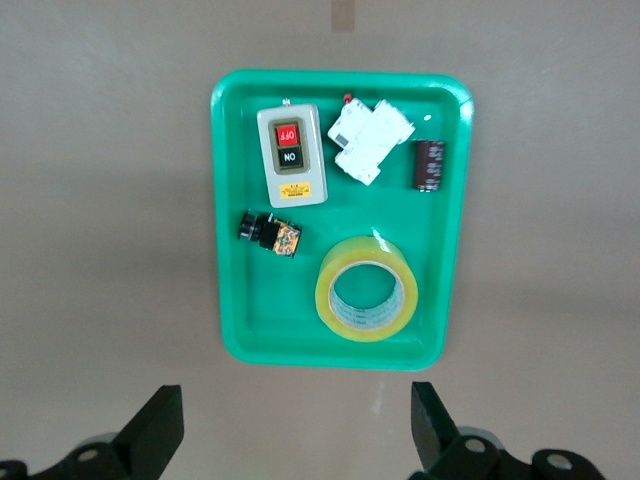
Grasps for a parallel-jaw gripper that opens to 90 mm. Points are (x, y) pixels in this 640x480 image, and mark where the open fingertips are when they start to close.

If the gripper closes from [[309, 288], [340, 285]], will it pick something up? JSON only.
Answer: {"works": true}

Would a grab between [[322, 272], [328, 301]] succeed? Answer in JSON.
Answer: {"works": false, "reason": "too_narrow"}

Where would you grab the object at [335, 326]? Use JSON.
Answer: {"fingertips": [[308, 293], [343, 289]]}

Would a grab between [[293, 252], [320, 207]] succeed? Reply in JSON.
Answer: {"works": false, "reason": "blocked"}

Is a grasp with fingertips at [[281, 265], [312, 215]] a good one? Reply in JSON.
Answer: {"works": true}

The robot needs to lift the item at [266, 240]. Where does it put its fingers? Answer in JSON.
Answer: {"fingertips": [[282, 257], [289, 214]]}

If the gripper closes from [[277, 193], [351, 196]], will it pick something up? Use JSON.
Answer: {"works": false, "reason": "finger_hits_object"}

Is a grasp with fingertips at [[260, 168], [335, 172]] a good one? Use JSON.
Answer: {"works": true}

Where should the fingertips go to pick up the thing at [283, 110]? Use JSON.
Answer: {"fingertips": [[258, 160], [334, 151]]}

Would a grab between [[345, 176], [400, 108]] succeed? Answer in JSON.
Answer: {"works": true}

